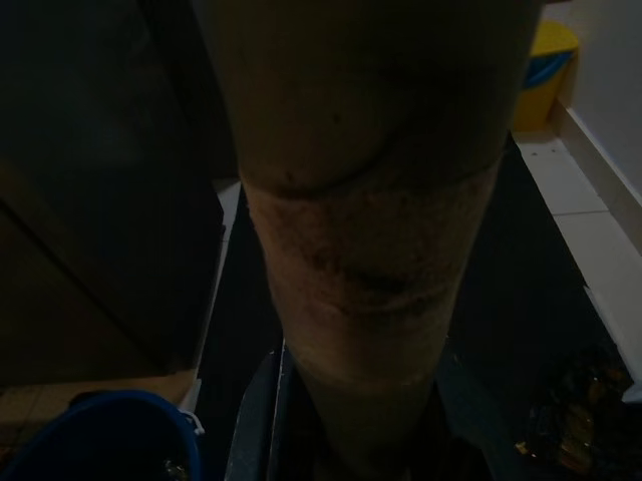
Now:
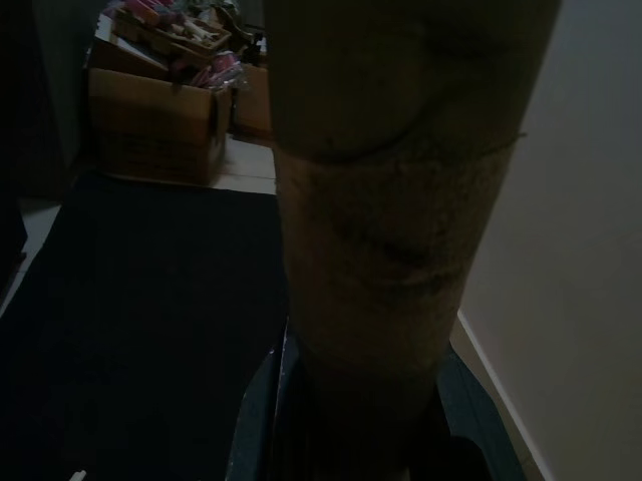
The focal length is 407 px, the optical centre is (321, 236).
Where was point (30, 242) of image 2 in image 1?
[226, 215]
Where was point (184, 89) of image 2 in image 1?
hidden
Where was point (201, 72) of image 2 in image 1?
hidden
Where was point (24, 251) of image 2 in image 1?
[223, 223]
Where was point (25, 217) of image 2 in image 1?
[219, 195]
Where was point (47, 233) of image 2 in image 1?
[237, 207]
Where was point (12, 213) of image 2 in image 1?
[211, 195]
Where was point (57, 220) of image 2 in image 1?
[240, 195]
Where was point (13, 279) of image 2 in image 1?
[222, 247]
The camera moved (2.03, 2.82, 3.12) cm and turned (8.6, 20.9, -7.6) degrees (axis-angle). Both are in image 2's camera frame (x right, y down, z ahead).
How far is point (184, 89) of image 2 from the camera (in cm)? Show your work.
In image 1: hidden, so can't triangulate
Depth by eye ≈ 113.1 cm
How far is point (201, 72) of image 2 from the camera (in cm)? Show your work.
In image 1: hidden, so can't triangulate
Depth by eye ≈ 119.1 cm
